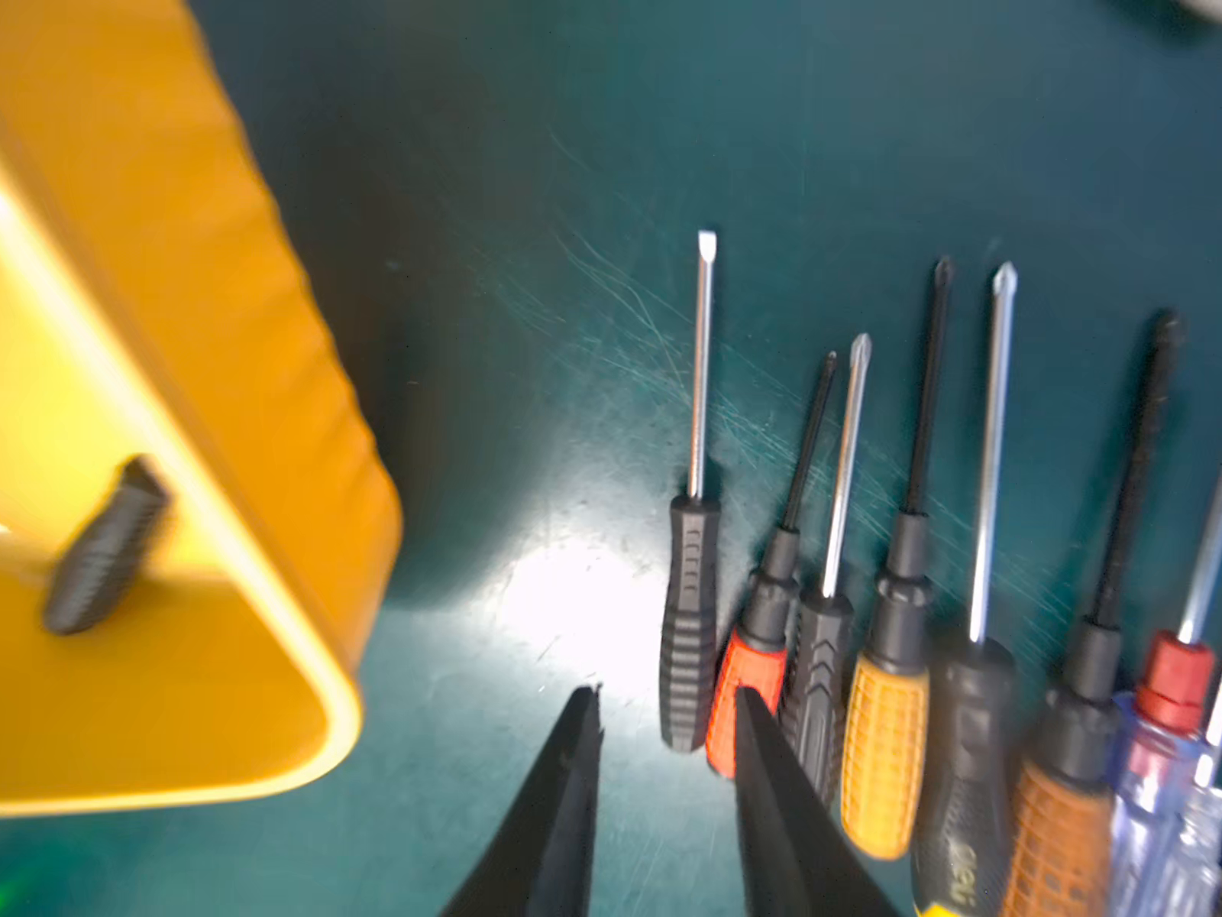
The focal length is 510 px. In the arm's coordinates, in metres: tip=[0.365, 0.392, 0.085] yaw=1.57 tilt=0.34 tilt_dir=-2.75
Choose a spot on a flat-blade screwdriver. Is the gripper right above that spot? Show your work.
Flat-blade screwdriver: at (687, 641)
Spot straight below the gripper: (680, 597)
Gap right in the image: about 0.002 m
Gap up in the image: about -0.013 m
Image right, in the arm's axes = (cos(yaw), sin(yaw)) = (cos(1.57), sin(1.57)) = (0.001, 1.000)
Image up, in the arm's axes = (-sin(yaw), cos(yaw)) = (-1.000, 0.001)
Move = gap right * image right + gap up * image up = 0.002 * (0.001, 1.000) + (-0.013) * (-1.000, 0.001) = (0.013, 0.002) m
Target = tip + move = (0.365, 0.392) + (0.013, 0.002) = (0.378, 0.394) m
Length of the move = sqrt(0.013^2 + 0.002^2) = 0.013 m
Lined up (within 0.02 m)? 0.013 < 0.02, so yes
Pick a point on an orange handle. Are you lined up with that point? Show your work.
Orange handle: at (1064, 848)
Spot straight below the gripper: (680, 597)
Gap right in the image: about 0.106 m
Gap up in the image: about -0.057 m
Image right, in the arm's axes = (cos(yaw), sin(yaw)) = (cos(1.57), sin(1.57)) = (0.001, 1.000)
Image up, in the arm's axes = (-sin(yaw), cos(yaw)) = (-1.000, 0.001)
Move = gap right * image right + gap up * image up = 0.106 * (0.001, 1.000) + (-0.057) * (-1.000, 0.001) = (0.057, 0.106) m
Target = tip + move = (0.365, 0.392) + (0.057, 0.106) = (0.422, 0.498) m
Length of the move = sqrt(0.057^2 + 0.106^2) = 0.120 m
Lined up (within 0.02 m)? 0.120 >= 0.02, so no
